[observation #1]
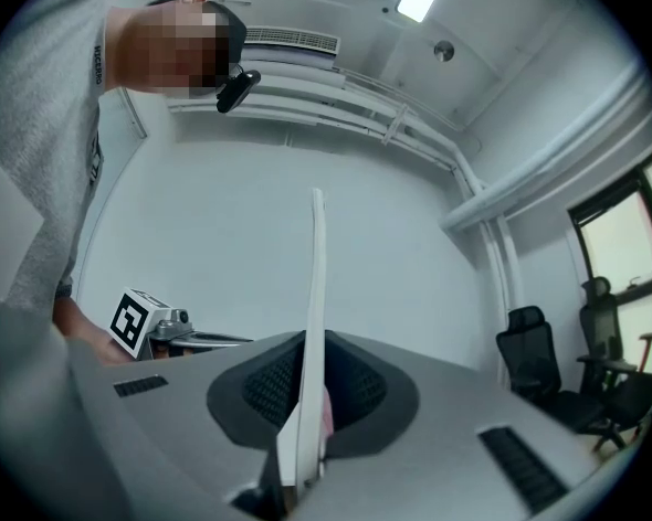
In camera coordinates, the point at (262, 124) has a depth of 3.8 feet.
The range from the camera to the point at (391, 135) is 4.0 feet.
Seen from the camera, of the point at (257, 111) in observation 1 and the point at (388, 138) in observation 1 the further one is the point at (388, 138) in observation 1.
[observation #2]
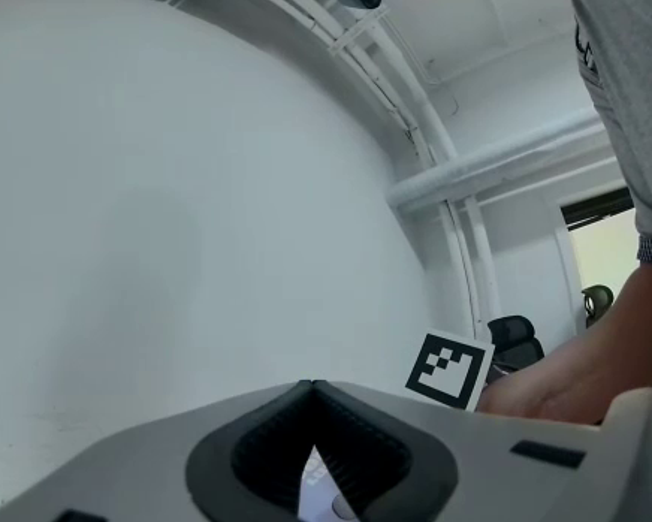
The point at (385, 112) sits 4.9 feet from the camera.
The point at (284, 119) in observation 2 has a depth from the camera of 2.7 feet.
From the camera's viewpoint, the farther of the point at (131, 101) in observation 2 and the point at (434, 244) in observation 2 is the point at (434, 244) in observation 2.
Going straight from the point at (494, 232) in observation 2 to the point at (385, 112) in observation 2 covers 3.7 feet.
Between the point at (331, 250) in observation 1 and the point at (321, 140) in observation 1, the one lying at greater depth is the point at (321, 140) in observation 1.
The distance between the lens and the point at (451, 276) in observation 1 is 4.3 feet.
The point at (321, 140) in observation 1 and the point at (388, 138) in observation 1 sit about 2.0 feet from each other.
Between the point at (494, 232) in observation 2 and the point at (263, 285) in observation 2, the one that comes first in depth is the point at (263, 285) in observation 2.
